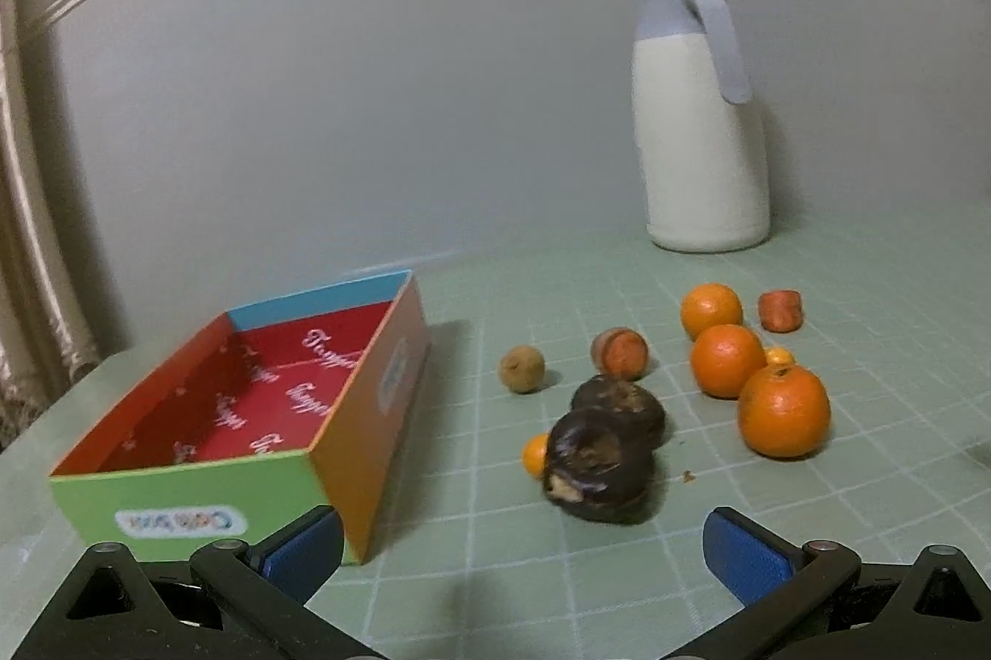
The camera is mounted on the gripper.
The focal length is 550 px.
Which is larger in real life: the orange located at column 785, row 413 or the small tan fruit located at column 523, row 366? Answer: the orange
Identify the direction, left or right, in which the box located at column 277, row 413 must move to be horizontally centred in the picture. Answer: right
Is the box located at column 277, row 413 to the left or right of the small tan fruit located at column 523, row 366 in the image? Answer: left
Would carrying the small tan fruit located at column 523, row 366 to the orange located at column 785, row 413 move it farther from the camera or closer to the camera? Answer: closer
